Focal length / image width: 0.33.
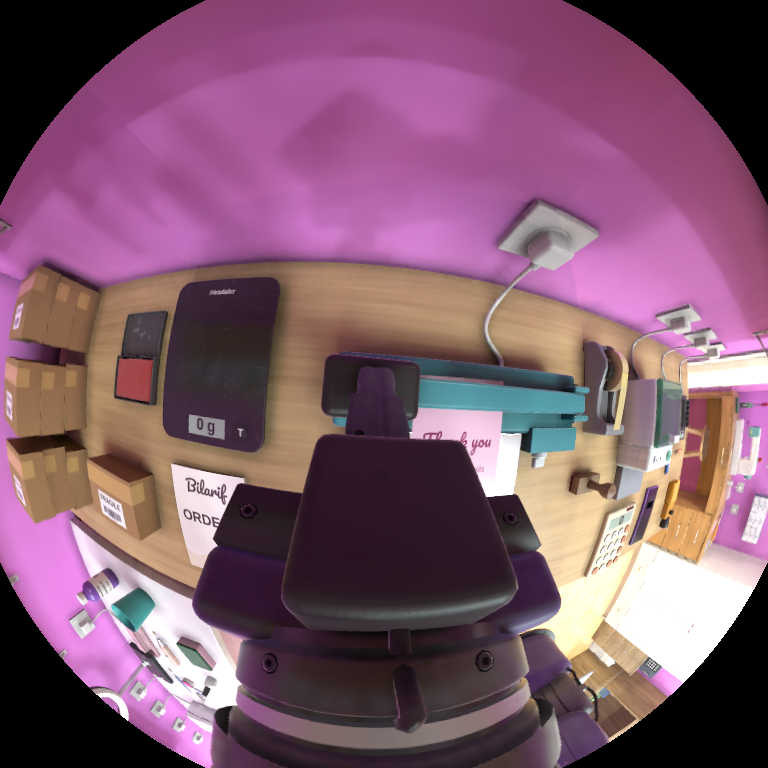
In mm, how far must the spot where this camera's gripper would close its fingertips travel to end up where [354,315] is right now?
162

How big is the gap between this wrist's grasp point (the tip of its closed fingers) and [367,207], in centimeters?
16.7

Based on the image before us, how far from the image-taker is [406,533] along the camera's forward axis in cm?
3.1

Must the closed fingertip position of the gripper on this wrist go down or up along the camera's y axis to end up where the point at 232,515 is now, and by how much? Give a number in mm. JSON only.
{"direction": "down", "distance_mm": 35}

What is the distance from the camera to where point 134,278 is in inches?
10.95

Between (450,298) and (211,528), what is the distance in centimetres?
46.6

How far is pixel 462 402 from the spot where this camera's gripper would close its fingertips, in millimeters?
80

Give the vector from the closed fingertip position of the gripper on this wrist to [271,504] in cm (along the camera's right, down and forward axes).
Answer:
(-2.2, 3.3, -11.4)

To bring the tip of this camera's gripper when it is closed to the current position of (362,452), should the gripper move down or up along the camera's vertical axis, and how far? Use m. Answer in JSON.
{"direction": "down", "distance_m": 0.016}

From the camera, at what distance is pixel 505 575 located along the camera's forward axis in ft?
0.080

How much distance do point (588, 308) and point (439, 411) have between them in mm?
354

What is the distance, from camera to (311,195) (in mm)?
182

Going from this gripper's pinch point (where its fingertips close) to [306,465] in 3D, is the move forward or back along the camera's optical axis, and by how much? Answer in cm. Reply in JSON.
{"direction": "forward", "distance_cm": 12.3}

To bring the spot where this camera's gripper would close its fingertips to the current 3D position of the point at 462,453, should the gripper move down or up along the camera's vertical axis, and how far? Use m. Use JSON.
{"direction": "down", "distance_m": 0.017}

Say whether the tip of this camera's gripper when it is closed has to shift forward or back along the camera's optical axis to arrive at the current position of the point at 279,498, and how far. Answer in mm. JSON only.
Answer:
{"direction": "back", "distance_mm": 112}

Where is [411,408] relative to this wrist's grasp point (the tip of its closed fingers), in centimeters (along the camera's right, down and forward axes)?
(2.5, 2.1, 1.0)

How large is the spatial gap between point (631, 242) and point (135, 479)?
0.692 metres

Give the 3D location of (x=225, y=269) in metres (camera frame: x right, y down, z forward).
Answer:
(-0.229, -0.166, 0.294)

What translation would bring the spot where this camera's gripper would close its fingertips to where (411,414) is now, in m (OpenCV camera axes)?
(0.025, 0.025, 0.010)

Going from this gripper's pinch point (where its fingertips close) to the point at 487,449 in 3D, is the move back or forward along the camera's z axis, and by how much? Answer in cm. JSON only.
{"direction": "forward", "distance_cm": 8.4}
